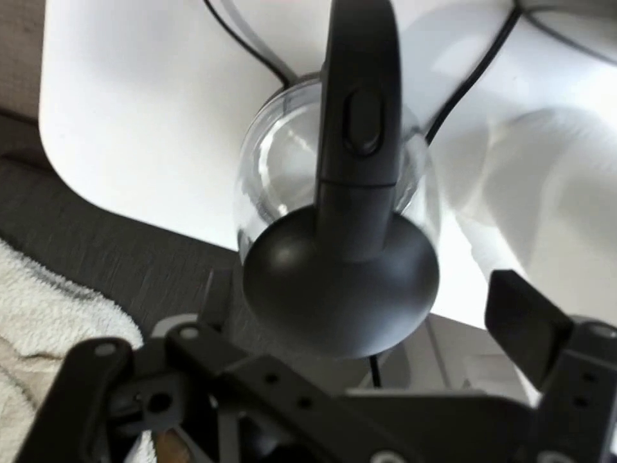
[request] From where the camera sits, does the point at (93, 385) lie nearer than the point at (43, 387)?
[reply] Yes.
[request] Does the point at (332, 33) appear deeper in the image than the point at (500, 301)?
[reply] Yes.
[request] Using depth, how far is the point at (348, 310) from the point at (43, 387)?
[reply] About 1.031 m.
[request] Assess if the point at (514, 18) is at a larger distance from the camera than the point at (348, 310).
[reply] Yes.
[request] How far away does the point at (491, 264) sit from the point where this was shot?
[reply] About 0.414 m.
